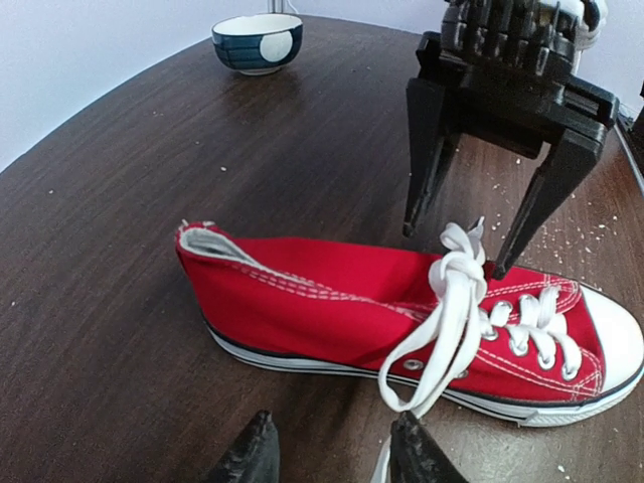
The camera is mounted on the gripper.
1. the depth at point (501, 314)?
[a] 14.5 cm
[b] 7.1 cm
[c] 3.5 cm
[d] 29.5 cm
a
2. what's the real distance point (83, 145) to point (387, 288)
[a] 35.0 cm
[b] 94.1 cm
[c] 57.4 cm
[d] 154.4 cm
a
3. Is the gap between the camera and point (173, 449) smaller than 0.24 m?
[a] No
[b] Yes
b
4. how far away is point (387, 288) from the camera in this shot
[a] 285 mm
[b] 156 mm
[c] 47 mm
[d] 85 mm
b
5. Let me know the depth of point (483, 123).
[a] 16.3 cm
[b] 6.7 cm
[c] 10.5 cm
a
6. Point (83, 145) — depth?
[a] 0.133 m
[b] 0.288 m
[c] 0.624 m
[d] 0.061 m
b
